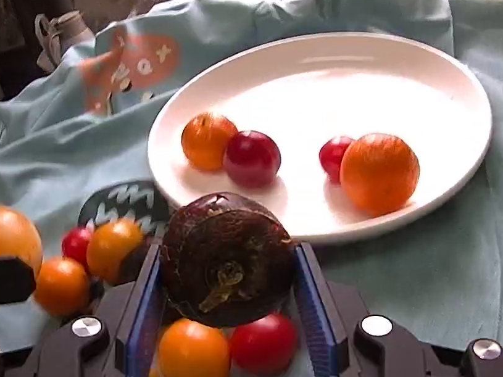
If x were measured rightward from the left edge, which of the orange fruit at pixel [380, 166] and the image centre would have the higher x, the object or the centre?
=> the object
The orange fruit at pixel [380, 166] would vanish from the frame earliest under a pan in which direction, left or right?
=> left
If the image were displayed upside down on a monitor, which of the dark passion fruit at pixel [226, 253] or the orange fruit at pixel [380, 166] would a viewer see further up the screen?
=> the dark passion fruit
